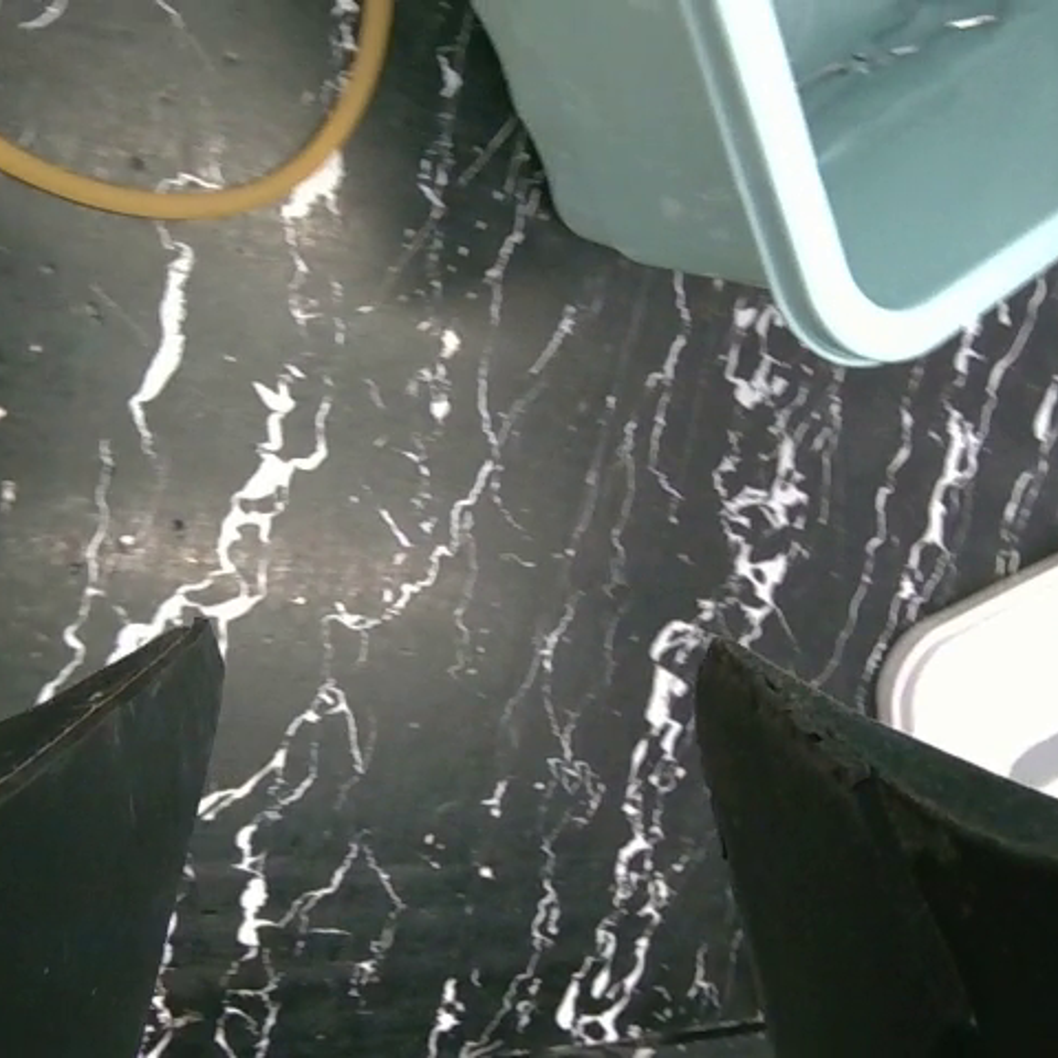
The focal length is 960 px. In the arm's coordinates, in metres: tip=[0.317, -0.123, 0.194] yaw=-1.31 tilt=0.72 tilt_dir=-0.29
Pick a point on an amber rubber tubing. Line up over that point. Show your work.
Amber rubber tubing: at (232, 199)
Spot straight below the gripper: (225, 451)
Gap right in the image ≈ 0.006 m
Gap up in the image ≈ 0.076 m
Image right, in the arm's axes = (cos(yaw), sin(yaw)) = (cos(-1.31), sin(-1.31)) = (0.258, -0.966)
Image up, in the arm's axes = (-sin(yaw), cos(yaw)) = (0.966, 0.258)
Move = gap right × image right + gap up × image up = 0.006 × (0.258, -0.966) + 0.076 × (0.966, 0.258) = (0.075, 0.014) m
Goal = tip + move = (0.317, -0.123) + (0.075, 0.014) = (0.392, -0.109) m
Length of the move = √(0.075² + 0.014²) = 0.076 m
Already lined up (within 0.02 m)? 0.076 ≥ 0.02, so no
